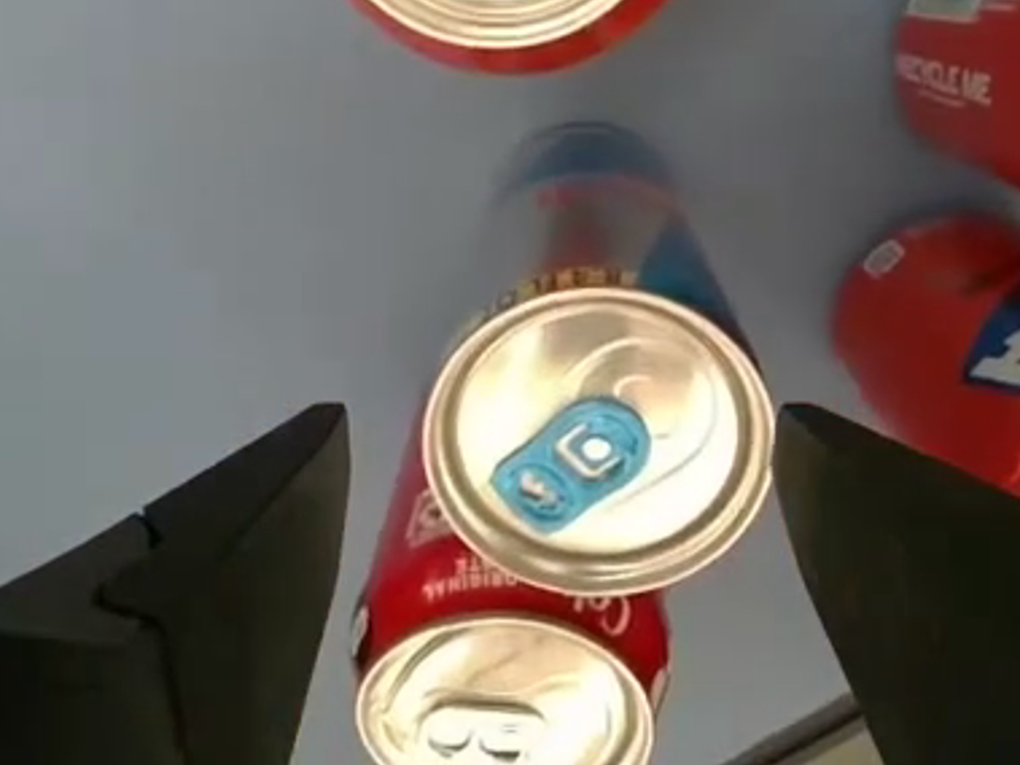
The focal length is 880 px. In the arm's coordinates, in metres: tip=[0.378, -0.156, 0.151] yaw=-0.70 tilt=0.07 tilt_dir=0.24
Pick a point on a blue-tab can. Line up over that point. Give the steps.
Blue-tab can: at (596, 443)
Going straight down, the gripper lands at: (544, 378)
Offset right in the picture ≈ 0.008 m
Offset up in the picture ≈ -0.009 m
Picture right, in the arm's axes = (cos(yaw), sin(yaw)) = (cos(-0.70), sin(-0.70)) = (0.765, -0.644)
Picture up, in the arm's axes = (-sin(yaw), cos(yaw)) = (0.644, 0.765)
Move = offset right * picture right + offset up * picture up = 0.008 * (0.765, -0.644) + (-0.009) * (0.644, 0.765) = (0.000, -0.012) m
New position = tip + move = (0.378, -0.156) + (0.000, -0.012) = (0.378, -0.168) m
Distance to move = sqrt(0.000^2 + (-0.012)^2) = 0.012 m
Lined up to begin with (within 0.02 m)? 0.012 < 0.02, so yes
